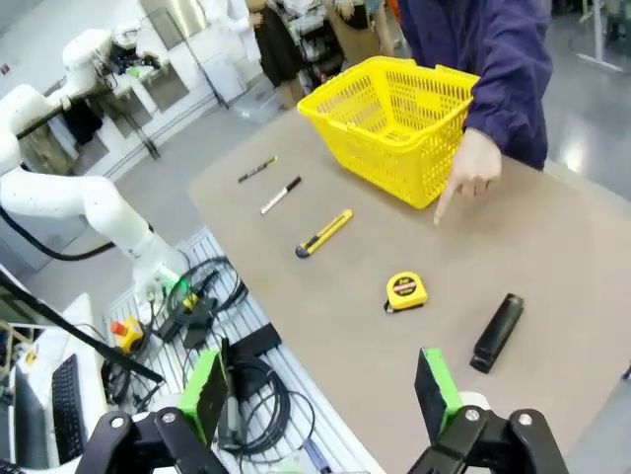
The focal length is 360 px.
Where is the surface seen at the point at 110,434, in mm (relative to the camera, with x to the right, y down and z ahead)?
(-56, 52, 77)

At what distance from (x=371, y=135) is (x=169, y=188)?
9.819 ft

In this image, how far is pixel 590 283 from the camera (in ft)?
1.475

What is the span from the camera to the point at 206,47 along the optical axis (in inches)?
147.18

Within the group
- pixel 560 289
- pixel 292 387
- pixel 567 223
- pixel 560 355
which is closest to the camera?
pixel 560 355

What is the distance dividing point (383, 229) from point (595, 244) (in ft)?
1.337

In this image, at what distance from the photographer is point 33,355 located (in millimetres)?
1046

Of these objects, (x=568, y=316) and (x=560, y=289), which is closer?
(x=568, y=316)

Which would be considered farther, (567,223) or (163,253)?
(163,253)

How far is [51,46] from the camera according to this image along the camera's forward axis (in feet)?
9.127

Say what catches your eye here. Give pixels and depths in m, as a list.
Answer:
- tape measure [404, 290]: 0.559 m

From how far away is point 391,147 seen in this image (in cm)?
53.9

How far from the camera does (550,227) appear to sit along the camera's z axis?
541 mm

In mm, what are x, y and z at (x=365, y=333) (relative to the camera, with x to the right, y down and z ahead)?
(81, 142, 565)

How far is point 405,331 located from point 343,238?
0.801 feet

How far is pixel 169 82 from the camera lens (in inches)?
148.40

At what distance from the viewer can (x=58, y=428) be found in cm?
73.2

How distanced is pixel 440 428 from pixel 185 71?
4587mm
